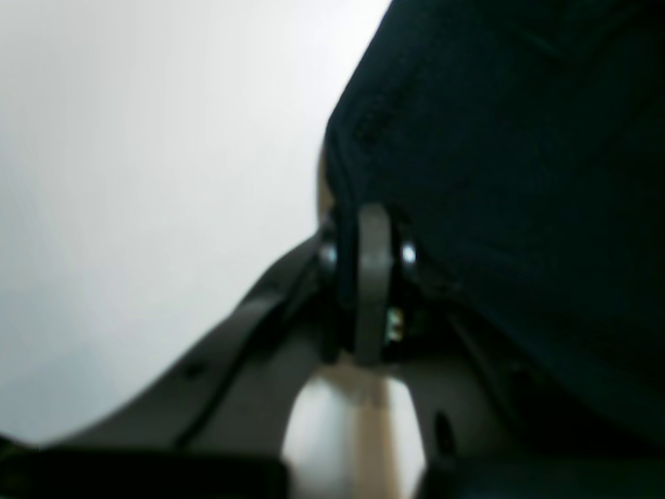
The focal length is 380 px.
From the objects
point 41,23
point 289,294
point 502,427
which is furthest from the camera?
point 41,23

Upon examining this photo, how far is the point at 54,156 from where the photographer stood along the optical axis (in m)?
0.136

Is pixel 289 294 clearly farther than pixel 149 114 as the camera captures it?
No

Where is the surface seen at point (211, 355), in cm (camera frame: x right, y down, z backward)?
(-2.1, 1.8, -6.6)

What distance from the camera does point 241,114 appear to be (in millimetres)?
133

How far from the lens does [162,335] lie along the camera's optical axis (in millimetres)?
140

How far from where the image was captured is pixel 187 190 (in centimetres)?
13.6

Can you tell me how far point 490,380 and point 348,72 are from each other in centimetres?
11.3

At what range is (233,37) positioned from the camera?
0.131 m

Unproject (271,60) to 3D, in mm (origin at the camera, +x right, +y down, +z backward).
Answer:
(-21, -65, -132)

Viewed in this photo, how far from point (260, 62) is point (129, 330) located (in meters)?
0.106

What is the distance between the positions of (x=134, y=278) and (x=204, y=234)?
0.030 metres

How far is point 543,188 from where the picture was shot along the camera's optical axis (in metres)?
0.151

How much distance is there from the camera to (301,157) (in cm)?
13.5

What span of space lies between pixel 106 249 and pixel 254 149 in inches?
2.50

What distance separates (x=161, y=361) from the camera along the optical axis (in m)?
0.139

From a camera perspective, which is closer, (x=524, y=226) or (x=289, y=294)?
(x=289, y=294)

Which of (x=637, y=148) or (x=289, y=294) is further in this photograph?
(x=637, y=148)

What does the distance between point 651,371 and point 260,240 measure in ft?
0.564

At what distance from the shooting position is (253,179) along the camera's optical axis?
135 mm

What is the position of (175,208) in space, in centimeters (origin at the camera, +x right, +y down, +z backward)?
(-5.5, -1.4, -13.6)

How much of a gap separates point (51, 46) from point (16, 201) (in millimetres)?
54

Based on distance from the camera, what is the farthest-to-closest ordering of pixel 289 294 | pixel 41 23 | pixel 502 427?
pixel 41 23 > pixel 289 294 > pixel 502 427
